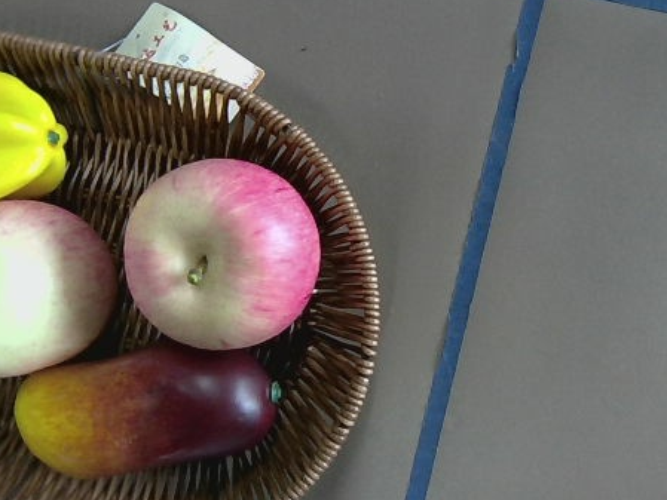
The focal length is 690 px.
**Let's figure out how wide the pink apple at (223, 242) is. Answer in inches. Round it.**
3 inches

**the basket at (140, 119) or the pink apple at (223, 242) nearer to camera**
the pink apple

